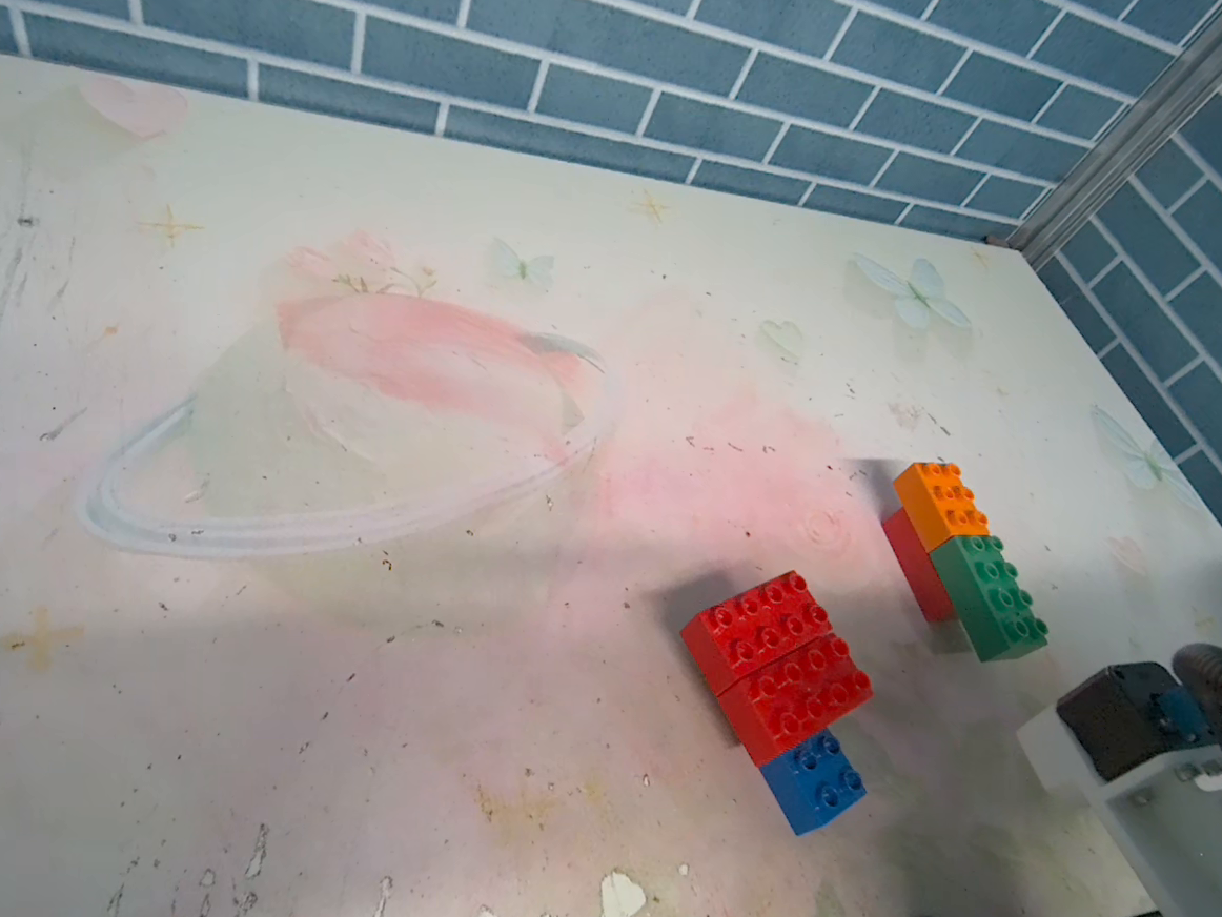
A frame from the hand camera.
> After a quarter turn to the left, which edge would the orange brick located at (935, 497) be closer to, the bottom or top?
top
> Suppose the arm on whichever side of the frame is closer handles the orange brick located at (935, 497). Is that the right-side arm?
yes
> Suppose I mirror this picture across its horizontal axis. Would the green brick located at (977, 576) then appear on the right or left?
right
